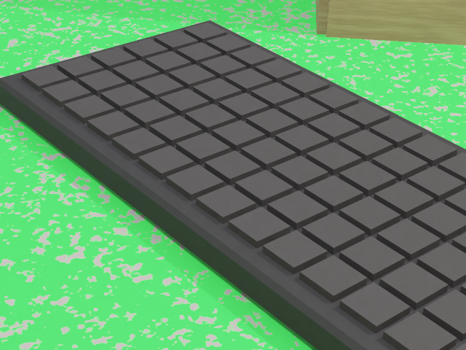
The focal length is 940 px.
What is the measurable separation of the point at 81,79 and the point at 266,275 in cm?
16.3

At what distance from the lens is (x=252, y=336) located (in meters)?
0.314

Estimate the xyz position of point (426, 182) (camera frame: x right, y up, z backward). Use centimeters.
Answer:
(7.6, -0.3, -37.0)

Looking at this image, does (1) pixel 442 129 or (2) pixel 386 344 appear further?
(1) pixel 442 129

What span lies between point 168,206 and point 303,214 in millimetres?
51

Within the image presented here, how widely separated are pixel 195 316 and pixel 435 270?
0.273 feet

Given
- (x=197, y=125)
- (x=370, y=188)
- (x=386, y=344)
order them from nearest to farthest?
(x=386, y=344), (x=370, y=188), (x=197, y=125)

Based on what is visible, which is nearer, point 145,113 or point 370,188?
point 370,188

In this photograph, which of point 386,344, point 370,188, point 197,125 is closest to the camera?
point 386,344

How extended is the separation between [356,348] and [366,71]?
234 mm

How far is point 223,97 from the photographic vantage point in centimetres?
42.8

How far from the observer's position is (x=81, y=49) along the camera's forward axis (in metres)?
0.507

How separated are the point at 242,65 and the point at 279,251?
0.501ft

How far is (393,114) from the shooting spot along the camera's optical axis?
0.425 metres

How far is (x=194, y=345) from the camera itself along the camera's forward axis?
0.309m

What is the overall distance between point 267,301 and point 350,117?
123 mm

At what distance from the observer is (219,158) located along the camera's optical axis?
1.246ft

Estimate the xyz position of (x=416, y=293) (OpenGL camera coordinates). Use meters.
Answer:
(0.060, -0.039, -0.310)

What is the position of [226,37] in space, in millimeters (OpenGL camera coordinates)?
(-4, 71, -485)

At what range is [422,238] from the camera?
0.337 metres

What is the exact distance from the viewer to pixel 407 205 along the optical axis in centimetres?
35.5

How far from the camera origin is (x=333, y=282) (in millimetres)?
313
